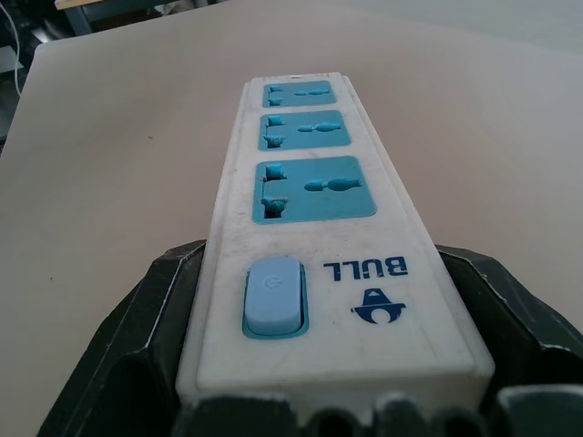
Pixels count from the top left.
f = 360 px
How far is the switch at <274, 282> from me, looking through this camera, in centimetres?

7.3 cm

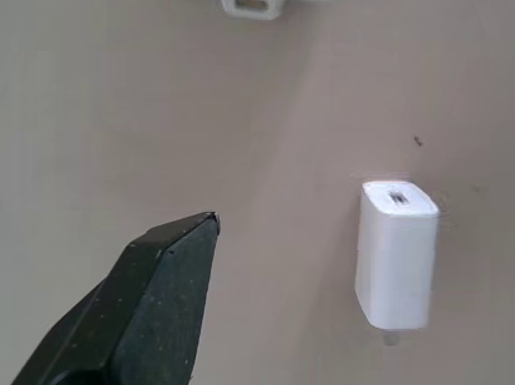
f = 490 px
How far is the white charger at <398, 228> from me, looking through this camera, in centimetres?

17.6 cm

